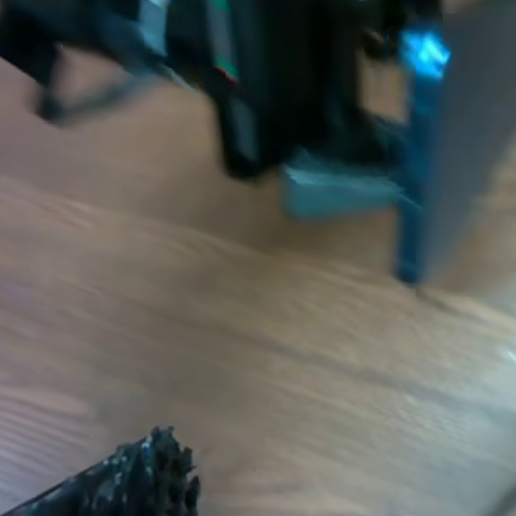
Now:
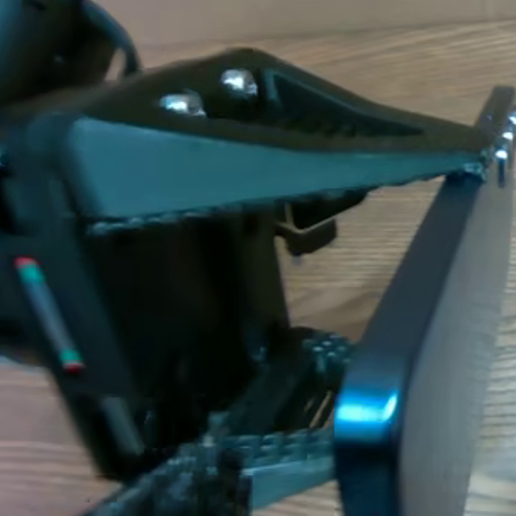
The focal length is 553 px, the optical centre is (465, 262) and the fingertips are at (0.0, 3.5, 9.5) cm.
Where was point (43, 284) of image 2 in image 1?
[222, 4]
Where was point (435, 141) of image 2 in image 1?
out of view
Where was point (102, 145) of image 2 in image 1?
out of view
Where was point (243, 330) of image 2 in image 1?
[328, 98]
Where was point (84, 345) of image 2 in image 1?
[241, 61]
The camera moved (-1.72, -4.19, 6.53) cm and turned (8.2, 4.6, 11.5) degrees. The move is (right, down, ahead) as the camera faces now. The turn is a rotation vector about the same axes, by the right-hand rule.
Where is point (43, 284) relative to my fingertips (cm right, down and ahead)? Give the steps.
In image 1: (222, 4)
Lens distortion: small
Corrected for the turn = (222, 4) rotated by (-8.2, -4.6, -11.5) degrees = (141, 142)
Shift in y = 142 - 284 = -142 px
Pixels from centre = 142 - 262 = -120 px
Depth = (focal length * move down - pixels from centre * move ahead) / shift = (553 * (-4.19) - (-120) * 6.53) / (-142) = (-2317.07 - (-783.6)) / (-142) = -1533.47 / (-142) = 10.8 cm
Right of the camera = (x - centre x) * depth / focal length = (43 - 465) * 10.8 / 553 = -8.2 cm
Down from the camera = (y - centre y) * depth / focal length = (284 - 262) * 10.8 / 553 = 0.4 cm
From the fingertips = (right, down, depth) - fingertips = (-8.2, 0.4, 10.8) - (0.0, 3.5, 9.5) = (-8.2, -3.1, 1.3) cm
Between the fingers? no
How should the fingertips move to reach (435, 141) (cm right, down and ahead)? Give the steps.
In image 1: out of view, so can't triangulate
Depth by eye ≈ 11.9 cm
Right of the camera = (x - centre x) * depth / focal length = (435 - 465) * 11.9 / 553 = -0.6 cm
Down from the camera = (y - centre y) * depth / focal length = (141 - 262) * 11.9 / 553 = -2.6 cm
From the fingertips = (right, down, depth) - fingertips = (-0.6, -2.6, 11.9) - (0.0, 3.5, 9.5) = (-0.6, -6.1, 2.4) cm
Between the fingers? no
